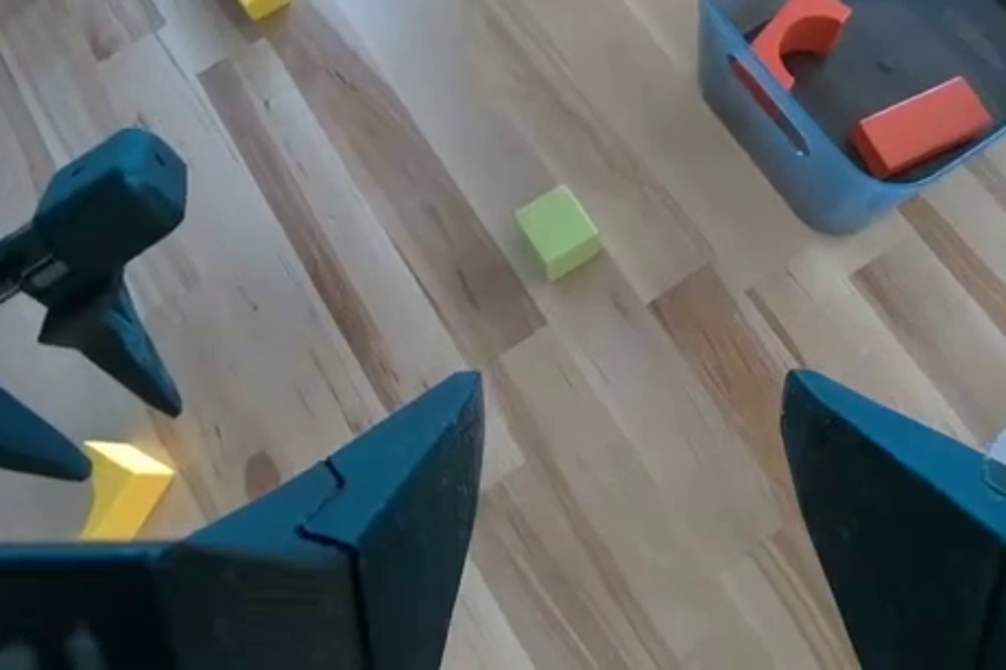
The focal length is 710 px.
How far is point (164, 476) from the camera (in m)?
0.325
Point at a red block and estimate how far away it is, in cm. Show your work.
Location: (926, 125)
Opposite edges: (907, 99), (934, 156)
Size in pixels = sqrt((934 - 907)^2 + (156 - 99)^2) = 63 px
True size: about 3.2 cm
Distance = focal length * true size / size in pixels = 710 * 3.2 / 63 = 36.1 cm
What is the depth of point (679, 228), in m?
0.363
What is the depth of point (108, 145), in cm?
24.9
